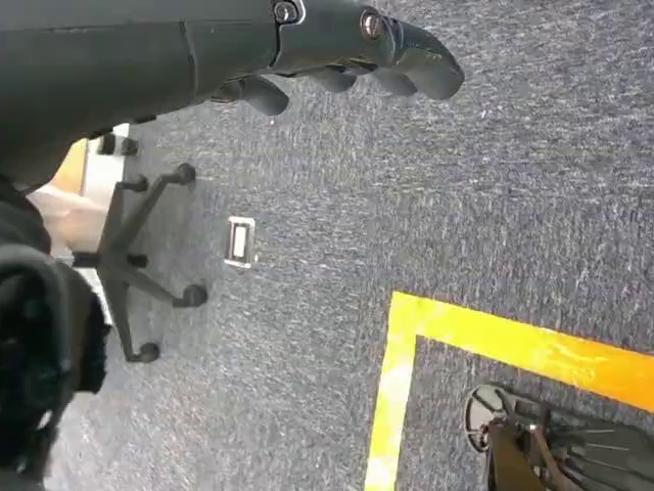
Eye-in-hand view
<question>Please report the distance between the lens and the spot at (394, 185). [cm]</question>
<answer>Looks like 70.1 centimetres.</answer>
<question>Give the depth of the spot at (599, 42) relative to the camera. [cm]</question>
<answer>I'd estimate 49.8 centimetres.</answer>
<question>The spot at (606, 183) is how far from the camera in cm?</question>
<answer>About 48.2 centimetres from the camera.</answer>
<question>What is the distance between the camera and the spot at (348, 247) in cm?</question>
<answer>The camera is 76.6 centimetres from the spot at (348, 247).</answer>
